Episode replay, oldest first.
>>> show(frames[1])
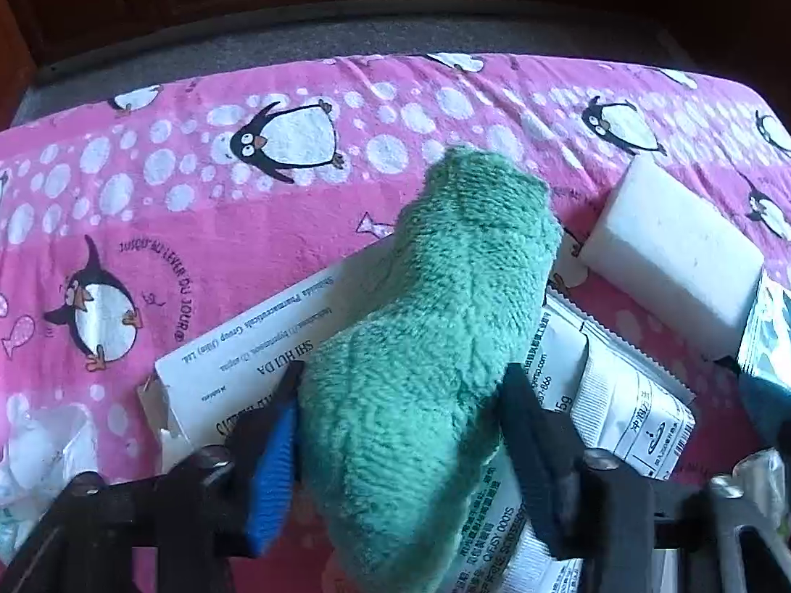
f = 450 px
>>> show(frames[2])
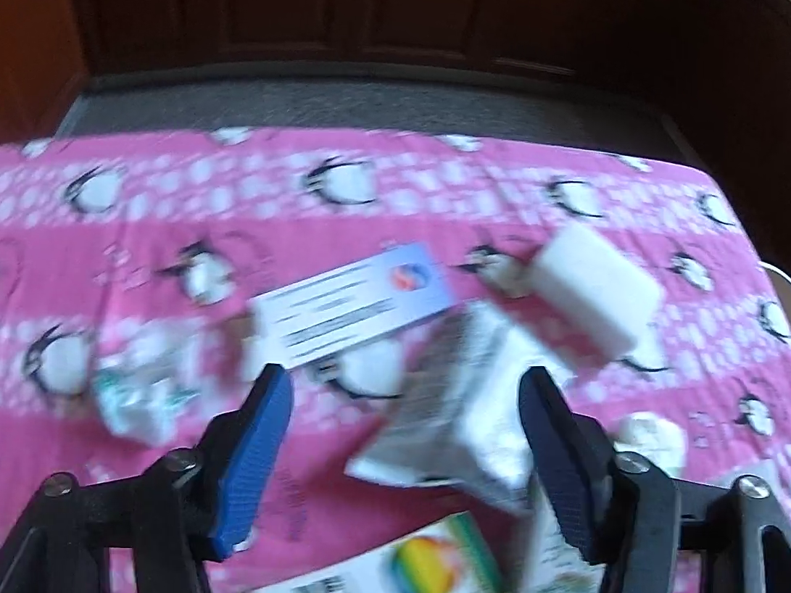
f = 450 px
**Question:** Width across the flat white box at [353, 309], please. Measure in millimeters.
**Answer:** 46 millimetres.

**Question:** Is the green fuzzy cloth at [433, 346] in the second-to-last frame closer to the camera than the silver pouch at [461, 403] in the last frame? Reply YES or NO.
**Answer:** YES.

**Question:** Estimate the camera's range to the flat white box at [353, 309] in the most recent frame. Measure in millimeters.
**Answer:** 242 millimetres.

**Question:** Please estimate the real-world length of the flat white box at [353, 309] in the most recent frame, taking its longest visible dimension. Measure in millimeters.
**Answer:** 112 millimetres.

